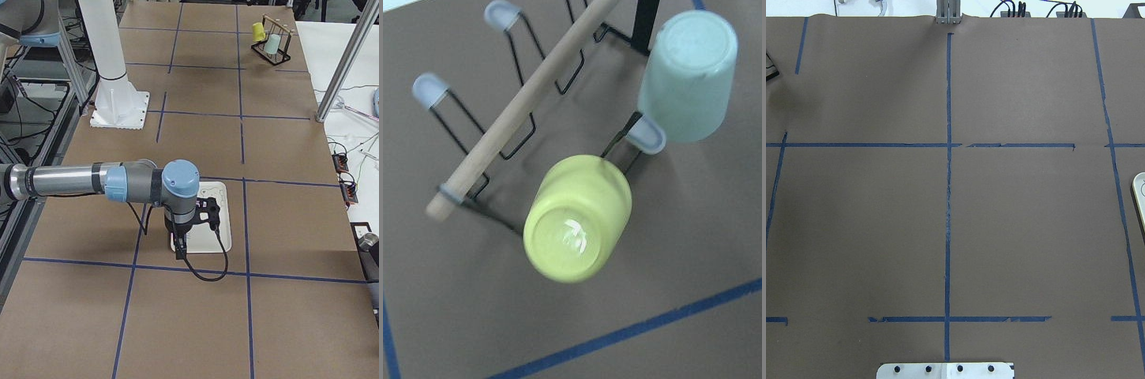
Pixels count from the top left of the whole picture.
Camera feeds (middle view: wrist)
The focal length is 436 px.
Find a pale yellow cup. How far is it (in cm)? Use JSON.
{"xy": [576, 217], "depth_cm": 27.2}
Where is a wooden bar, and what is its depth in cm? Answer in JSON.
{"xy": [551, 68], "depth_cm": 27.8}
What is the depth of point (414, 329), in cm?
41.1
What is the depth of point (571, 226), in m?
0.273
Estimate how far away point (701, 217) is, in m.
0.425
